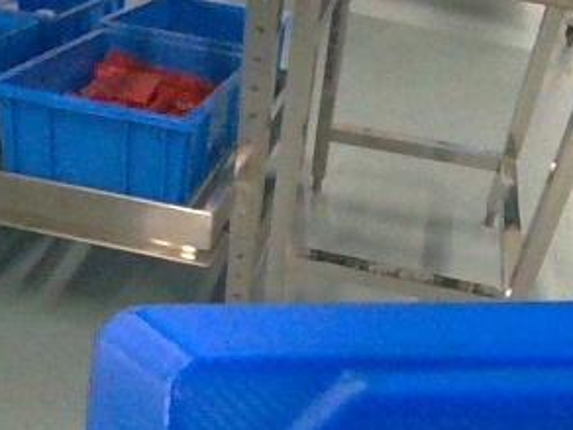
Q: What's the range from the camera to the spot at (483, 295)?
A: approximately 1.50 m
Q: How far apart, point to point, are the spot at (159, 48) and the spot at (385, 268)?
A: approximately 0.67 m
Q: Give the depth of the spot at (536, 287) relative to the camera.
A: approximately 1.87 m
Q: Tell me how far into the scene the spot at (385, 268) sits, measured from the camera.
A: approximately 1.54 m
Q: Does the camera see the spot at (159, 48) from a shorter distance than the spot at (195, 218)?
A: no
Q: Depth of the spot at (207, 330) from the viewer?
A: approximately 0.08 m
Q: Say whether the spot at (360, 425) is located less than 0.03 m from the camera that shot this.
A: no
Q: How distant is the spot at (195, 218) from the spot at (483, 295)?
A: approximately 0.57 m
